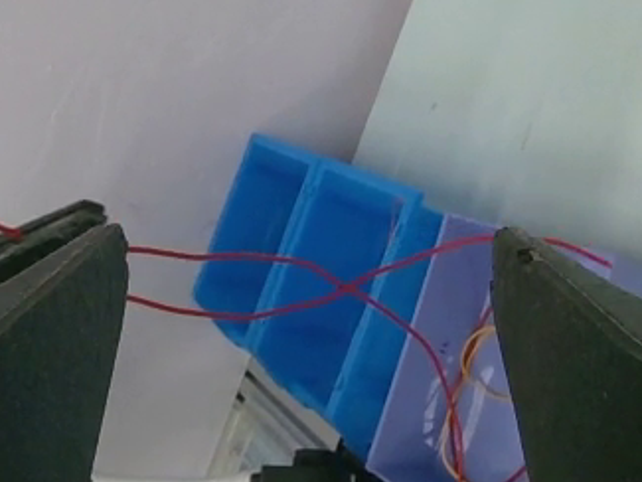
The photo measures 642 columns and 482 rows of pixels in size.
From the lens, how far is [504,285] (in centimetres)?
14.0

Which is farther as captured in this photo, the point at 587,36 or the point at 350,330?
the point at 350,330

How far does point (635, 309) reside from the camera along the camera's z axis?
100mm

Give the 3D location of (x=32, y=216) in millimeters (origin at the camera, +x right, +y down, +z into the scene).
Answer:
(-297, -26, 793)

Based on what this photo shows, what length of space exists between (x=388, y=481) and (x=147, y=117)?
439mm

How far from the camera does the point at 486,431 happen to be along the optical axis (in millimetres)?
663

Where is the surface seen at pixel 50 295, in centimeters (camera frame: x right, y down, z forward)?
(-3.7, 0.7, 10.7)

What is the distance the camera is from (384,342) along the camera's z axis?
66.5cm

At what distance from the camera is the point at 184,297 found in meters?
0.908

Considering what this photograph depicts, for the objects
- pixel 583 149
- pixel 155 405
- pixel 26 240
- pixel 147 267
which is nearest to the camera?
pixel 26 240

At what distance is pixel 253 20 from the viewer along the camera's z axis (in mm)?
850

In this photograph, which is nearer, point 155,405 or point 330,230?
point 330,230

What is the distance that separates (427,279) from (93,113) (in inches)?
15.30

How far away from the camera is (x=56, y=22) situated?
0.744m

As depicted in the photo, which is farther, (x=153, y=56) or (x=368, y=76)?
(x=368, y=76)

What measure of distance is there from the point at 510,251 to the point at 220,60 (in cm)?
75.0

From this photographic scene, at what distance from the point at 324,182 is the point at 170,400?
0.355m

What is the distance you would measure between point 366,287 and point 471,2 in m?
0.323

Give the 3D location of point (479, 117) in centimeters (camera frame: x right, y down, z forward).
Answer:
(15.7, -12.3, 76.0)

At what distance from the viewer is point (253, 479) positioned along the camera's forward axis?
640 millimetres

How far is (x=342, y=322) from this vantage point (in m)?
0.816

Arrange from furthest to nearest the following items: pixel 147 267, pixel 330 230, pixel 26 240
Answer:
pixel 147 267 → pixel 330 230 → pixel 26 240
